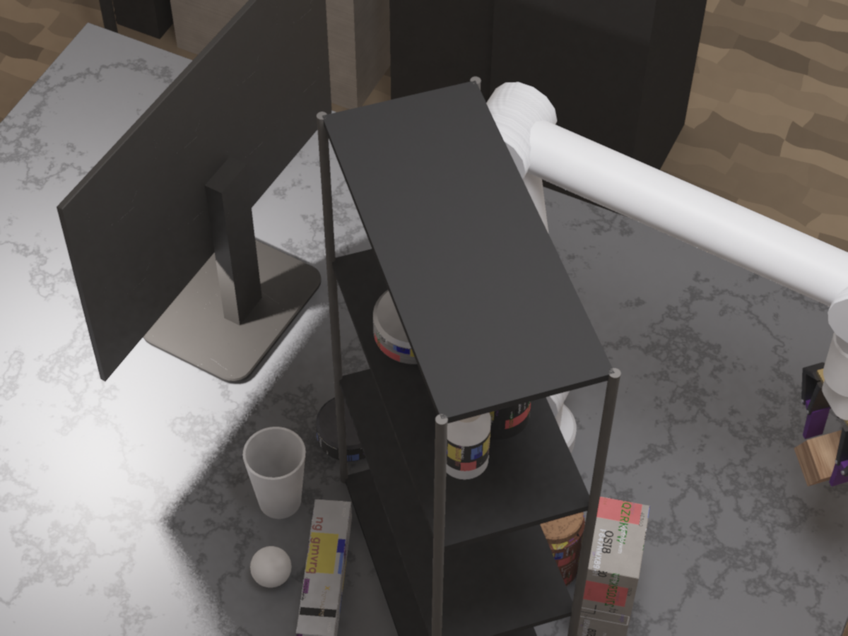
Input: How far would I have to move to get from the ball near column 271, row 567 to the monitor near column 203, row 201 in a straight line?
Output: roughly 0.46 m
Input: Which one is more distant from the lens: the monitor near column 203, row 201 or the spot at column 764, row 191?
Output: It would be the spot at column 764, row 191.
Input: Depth reading at the box near column 613, row 568?
Output: Its depth is about 1.91 m.
Input: Could you estimate how far the ball near column 271, row 567 is from the camera?
Output: Estimated at 2.04 m.
Input: What distance separates the cup near column 275, row 461 from the camera?
Output: Roughly 2.13 m from the viewpoint.
Input: How far is the spot at column 338, row 68 from where the picture was taken?
Output: 3.76 m.
Input: Which one is more in the foreground, the spot at column 432, row 288 or the spot at column 622, row 317?
Output: Should be the spot at column 432, row 288.
